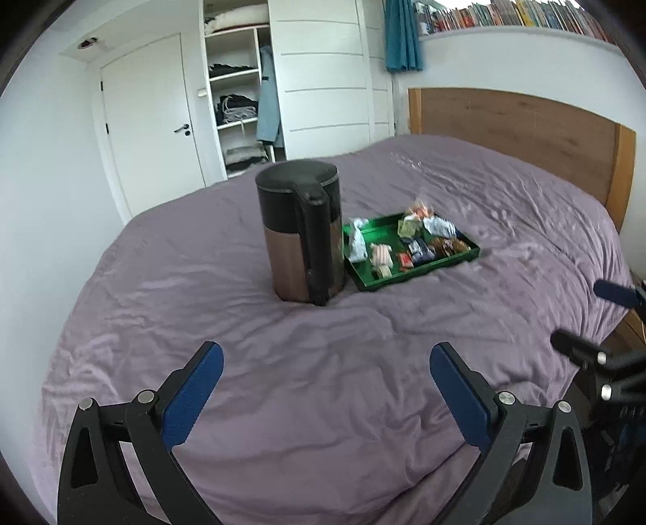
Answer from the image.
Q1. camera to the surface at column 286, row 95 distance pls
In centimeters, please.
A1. The depth is 134.5 centimeters.

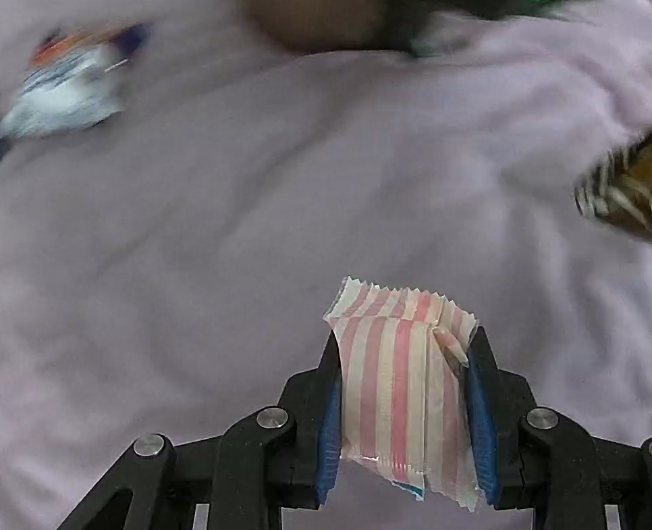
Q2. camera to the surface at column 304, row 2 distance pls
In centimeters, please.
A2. The depth is 19.4 centimeters.

